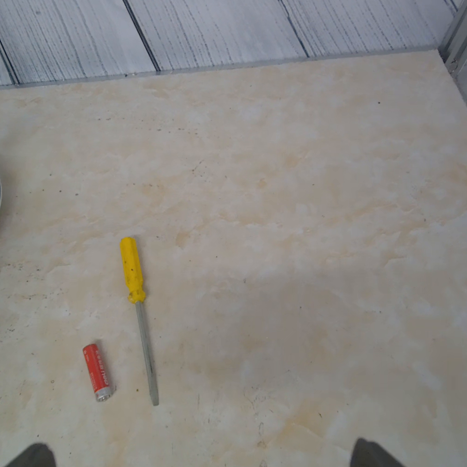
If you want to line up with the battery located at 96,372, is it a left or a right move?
Left, I think.
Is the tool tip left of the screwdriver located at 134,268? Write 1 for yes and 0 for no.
0
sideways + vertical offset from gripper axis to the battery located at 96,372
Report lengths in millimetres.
Shift 96 mm left and 108 mm down.
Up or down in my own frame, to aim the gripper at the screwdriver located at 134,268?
Move down.
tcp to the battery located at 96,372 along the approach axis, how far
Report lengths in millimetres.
I'd say 143 mm.
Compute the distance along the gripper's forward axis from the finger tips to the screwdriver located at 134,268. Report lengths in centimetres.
Roughly 21.5 cm.
